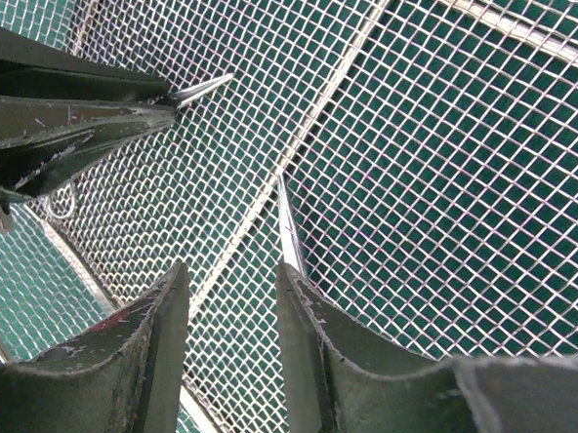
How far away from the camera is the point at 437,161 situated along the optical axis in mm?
155

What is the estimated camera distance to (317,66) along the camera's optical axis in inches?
6.82

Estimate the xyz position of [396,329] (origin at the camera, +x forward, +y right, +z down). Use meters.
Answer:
(0.167, 0.041, 0.043)

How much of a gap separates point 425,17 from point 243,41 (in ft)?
0.255

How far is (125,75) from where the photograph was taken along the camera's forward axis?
18.0cm

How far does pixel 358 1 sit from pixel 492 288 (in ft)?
0.376

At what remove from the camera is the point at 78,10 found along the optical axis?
0.241 metres

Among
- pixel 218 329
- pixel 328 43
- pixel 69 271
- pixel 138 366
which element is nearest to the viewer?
pixel 138 366

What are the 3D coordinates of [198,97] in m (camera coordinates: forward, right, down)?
(0.199, -0.044, -0.058)

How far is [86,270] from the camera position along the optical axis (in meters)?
0.257

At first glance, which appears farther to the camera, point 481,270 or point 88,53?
point 88,53

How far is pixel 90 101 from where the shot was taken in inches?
6.70

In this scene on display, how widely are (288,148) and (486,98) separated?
0.247ft

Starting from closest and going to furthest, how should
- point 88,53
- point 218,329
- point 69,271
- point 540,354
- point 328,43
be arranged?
1. point 540,354
2. point 328,43
3. point 218,329
4. point 88,53
5. point 69,271

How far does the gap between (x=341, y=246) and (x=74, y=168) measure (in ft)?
0.427

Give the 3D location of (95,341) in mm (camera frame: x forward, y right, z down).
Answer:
(76, -36, 24)

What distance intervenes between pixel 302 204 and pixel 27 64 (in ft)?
0.390

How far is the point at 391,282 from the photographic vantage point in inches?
6.56

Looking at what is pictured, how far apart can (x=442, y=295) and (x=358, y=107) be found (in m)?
0.077

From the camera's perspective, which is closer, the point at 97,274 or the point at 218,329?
the point at 218,329

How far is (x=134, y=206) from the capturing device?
9.14 inches

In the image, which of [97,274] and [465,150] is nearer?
[465,150]

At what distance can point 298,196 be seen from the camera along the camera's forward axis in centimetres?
18.2
